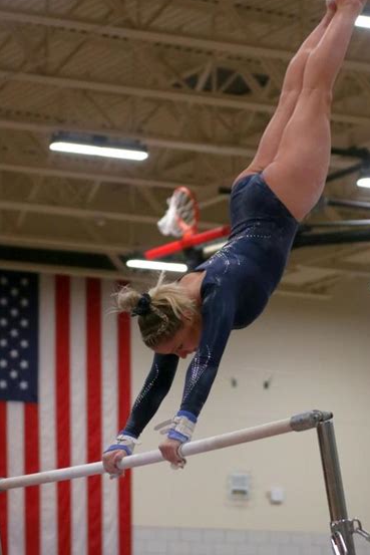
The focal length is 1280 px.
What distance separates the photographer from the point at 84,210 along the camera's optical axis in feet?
52.6

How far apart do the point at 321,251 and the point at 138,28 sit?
730 centimetres

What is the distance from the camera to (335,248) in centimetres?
1821

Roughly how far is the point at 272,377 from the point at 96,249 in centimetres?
329

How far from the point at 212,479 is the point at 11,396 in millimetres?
3086

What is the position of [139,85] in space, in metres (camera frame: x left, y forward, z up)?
(0.46, 12.95, 1.94)

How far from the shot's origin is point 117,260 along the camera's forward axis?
17477 millimetres

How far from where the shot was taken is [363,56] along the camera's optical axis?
13.8 m

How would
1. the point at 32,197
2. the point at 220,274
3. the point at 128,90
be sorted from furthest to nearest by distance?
1. the point at 32,197
2. the point at 128,90
3. the point at 220,274

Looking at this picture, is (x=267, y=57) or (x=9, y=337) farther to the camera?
(x=9, y=337)

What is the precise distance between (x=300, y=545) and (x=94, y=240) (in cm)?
517

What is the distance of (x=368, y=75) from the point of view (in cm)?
1494

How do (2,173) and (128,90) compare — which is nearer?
(128,90)

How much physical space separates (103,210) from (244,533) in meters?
4.92

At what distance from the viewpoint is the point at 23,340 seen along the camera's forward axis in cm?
1724

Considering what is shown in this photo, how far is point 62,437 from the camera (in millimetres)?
17002

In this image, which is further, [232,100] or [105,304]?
[105,304]

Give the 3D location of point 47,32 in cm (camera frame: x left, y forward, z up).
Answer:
(137, 1275, 244)

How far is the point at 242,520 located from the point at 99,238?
4430 mm

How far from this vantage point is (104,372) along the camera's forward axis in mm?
17528

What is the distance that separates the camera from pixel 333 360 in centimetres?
1911

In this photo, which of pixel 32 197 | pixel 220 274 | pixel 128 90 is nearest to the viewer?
pixel 220 274

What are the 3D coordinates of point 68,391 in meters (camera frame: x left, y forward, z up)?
(1.57, 17.27, -1.55)
